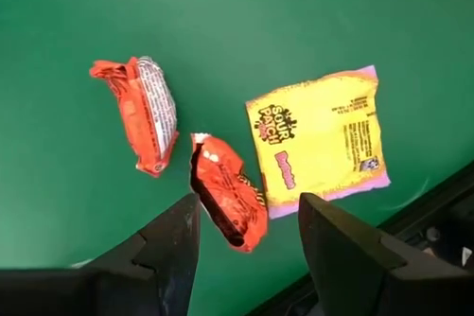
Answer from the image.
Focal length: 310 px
Distance the end effector must still advance to draw level with the red candy near column 227, row 203? Tell me briefly. -> 5.8 cm ahead.
Distance the end effector must still advance to draw level with the yellow packet? Tell me briefly. -> 7.9 cm ahead.
Distance the end effector must still advance to draw level with the orange-red candy near column 142, row 99? Tell me briefly. -> 6.4 cm ahead.
